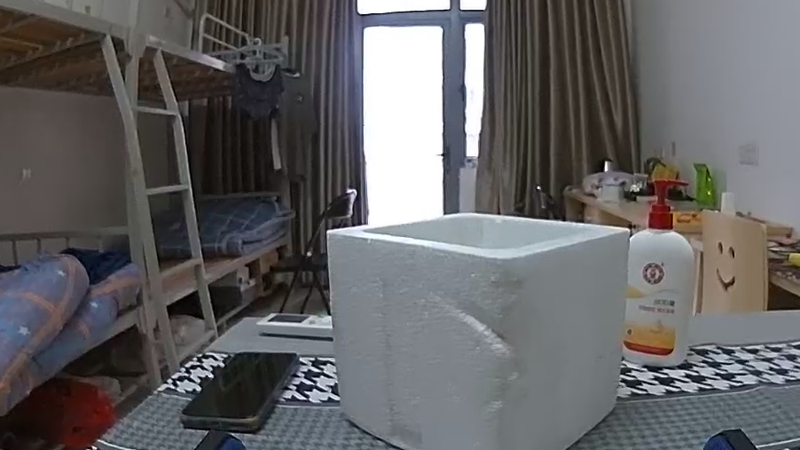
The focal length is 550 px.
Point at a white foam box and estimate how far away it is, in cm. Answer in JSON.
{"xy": [476, 328], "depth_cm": 32.6}
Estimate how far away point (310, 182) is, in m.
3.781
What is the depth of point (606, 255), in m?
0.399
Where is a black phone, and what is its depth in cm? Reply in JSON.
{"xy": [235, 400], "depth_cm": 44.5}
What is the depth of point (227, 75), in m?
2.676
